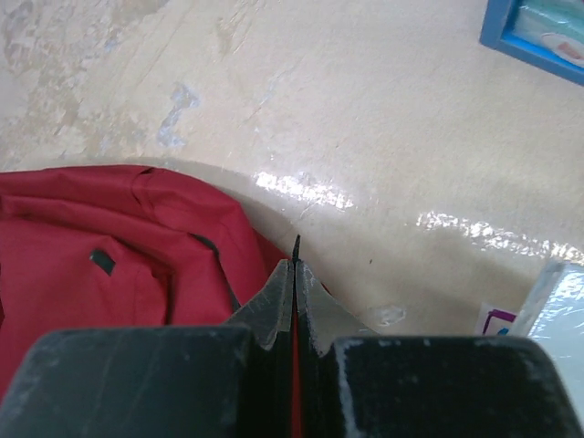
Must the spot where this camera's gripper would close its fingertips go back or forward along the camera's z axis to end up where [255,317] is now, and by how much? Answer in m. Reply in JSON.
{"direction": "back", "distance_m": 0.064}

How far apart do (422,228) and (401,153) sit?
0.053m

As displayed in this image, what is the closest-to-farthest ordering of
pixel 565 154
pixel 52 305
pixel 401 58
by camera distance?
pixel 565 154, pixel 401 58, pixel 52 305

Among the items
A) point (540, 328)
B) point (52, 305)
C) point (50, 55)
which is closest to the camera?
point (540, 328)

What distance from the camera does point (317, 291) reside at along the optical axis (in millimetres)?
105

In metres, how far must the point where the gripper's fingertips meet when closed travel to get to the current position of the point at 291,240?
0.122

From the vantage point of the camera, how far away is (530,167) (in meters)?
0.218

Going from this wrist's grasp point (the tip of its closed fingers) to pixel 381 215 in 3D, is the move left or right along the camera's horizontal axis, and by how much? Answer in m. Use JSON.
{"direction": "right", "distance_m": 0.058}

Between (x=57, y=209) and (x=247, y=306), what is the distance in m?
0.293

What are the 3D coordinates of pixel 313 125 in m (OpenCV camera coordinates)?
(0.011, -0.074, 0.269)

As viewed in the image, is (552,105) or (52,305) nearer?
(552,105)

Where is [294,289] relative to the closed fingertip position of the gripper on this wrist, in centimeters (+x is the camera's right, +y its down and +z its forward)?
(0.0, 0.2, -3.8)

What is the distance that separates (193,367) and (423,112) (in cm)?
24.7

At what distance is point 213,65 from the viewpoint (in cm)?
30.4

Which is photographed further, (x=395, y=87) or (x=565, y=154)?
(x=395, y=87)

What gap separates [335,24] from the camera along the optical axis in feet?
0.879

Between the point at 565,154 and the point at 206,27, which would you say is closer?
the point at 565,154

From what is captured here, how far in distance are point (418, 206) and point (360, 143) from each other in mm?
60

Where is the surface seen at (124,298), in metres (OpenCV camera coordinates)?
(-0.143, 0.060, 0.291)

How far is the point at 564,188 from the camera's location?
211 mm

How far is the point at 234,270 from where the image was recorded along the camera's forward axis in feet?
0.804

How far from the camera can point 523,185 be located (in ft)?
0.718

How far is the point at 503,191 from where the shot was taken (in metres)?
0.223

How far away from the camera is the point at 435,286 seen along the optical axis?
0.234 metres

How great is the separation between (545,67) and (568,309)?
172 millimetres

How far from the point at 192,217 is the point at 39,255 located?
157mm

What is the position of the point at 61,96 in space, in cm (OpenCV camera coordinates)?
(-24.8, -13.4, 37.0)
